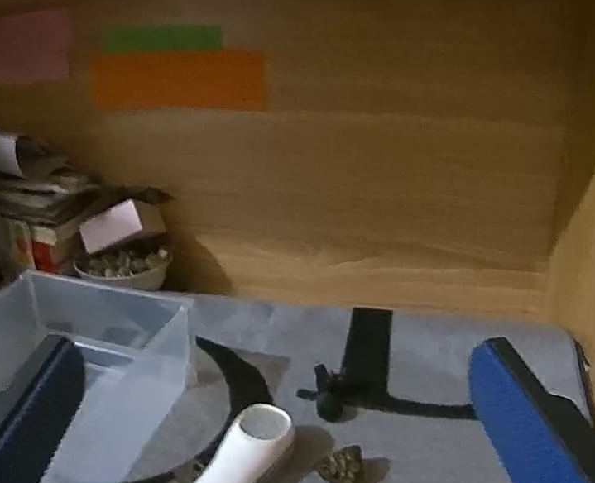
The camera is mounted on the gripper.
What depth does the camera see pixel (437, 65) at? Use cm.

Approx. 47.2 cm

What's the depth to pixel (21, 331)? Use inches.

Approx. 15.4 in

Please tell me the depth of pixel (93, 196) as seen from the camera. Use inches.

Approx. 21.4 in

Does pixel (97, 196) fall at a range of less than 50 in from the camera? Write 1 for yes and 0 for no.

1

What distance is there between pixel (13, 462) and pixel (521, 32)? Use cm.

Approx. 52.1 cm

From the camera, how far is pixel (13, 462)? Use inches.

Approx. 2.8 in

